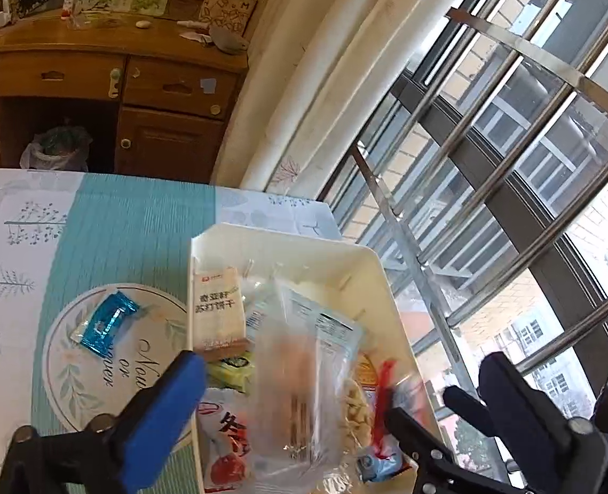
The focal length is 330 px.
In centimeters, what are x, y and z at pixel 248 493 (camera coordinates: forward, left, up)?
(24.9, 6.1, -23.5)

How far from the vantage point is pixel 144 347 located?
1.051ft

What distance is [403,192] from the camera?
62.1cm

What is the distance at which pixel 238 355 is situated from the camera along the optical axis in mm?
311

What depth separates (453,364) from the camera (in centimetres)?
40.8

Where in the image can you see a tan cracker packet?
(218, 310)

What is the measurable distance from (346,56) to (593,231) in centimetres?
38.4

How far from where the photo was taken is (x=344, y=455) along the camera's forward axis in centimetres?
26.5

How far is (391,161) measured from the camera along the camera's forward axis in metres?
0.631

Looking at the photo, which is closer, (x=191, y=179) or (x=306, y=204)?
(x=306, y=204)

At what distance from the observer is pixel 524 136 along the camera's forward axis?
1.125 feet

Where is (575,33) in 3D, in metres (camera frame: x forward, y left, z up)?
(0.263, -0.364, 0.312)

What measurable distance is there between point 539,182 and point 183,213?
0.505m

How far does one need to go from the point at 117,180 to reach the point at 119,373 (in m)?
0.309

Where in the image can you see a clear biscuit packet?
(298,395)

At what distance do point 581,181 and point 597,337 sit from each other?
18.5 cm

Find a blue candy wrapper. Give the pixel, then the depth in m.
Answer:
[109, 320], 0.302 m

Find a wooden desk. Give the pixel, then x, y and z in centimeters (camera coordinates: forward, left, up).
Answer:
(89, 75), at (69.1, 62.0, 48.7)

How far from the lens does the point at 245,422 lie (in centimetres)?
26.0

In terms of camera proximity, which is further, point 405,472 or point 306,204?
point 306,204

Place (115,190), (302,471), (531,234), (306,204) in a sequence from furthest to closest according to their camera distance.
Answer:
(306,204) > (115,190) > (531,234) > (302,471)
